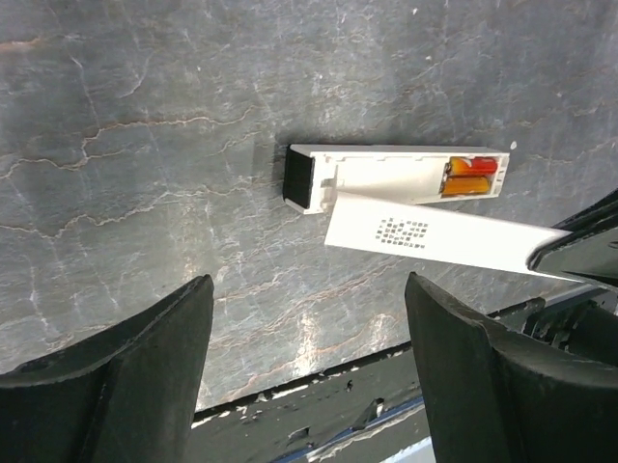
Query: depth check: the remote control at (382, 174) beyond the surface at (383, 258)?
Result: No.
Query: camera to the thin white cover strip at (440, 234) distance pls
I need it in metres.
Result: I'd estimate 0.203 m.
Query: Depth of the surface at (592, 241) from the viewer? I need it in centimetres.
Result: It's roughly 20.3 cm from the lens.
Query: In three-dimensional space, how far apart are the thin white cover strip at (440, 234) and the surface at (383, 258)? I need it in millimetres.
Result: Just about 67 mm.
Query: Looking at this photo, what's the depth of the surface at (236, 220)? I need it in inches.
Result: Maybe 7.9 in.
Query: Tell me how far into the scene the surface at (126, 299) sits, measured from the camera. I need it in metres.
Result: 0.187 m or so.
